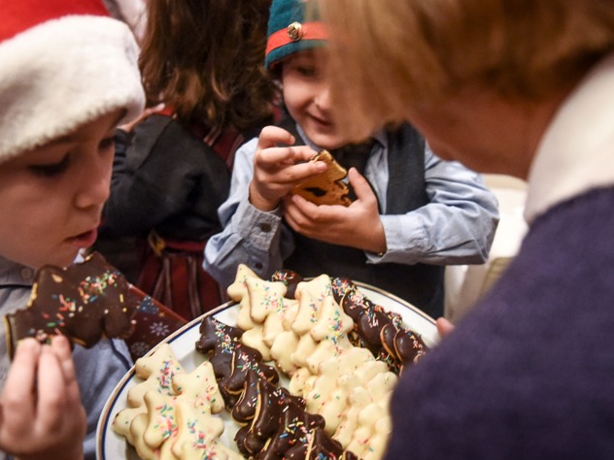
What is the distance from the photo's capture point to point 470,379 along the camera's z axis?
0.37 m

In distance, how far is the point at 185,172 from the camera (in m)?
1.19

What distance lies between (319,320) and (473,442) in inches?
26.4

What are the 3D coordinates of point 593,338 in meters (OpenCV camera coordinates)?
(0.16, 0.06, 0.35)

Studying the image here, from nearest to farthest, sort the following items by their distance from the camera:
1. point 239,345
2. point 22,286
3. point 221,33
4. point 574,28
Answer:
point 574,28 < point 22,286 < point 239,345 < point 221,33

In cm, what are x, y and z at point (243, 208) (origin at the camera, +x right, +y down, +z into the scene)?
(-12, -4, 108)

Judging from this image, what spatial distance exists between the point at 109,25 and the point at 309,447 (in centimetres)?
62

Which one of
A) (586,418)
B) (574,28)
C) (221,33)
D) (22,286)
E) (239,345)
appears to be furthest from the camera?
(221,33)

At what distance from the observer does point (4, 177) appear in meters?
0.64

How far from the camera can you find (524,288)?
1.25 feet

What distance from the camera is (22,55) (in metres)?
0.55

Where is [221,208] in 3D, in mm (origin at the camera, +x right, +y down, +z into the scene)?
(-172, -44, 1149)

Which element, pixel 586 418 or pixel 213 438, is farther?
pixel 213 438

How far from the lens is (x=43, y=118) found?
1.91 ft

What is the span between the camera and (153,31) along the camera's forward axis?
3.94 feet

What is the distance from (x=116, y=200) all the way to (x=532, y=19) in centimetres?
99

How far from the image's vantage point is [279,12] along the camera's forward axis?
1021 mm

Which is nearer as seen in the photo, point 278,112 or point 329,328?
point 329,328

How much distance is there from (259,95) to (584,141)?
2.90 ft

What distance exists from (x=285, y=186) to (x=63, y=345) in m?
0.50

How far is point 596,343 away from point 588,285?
34 millimetres

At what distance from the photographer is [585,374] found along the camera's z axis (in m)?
0.34

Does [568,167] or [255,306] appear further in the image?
[255,306]
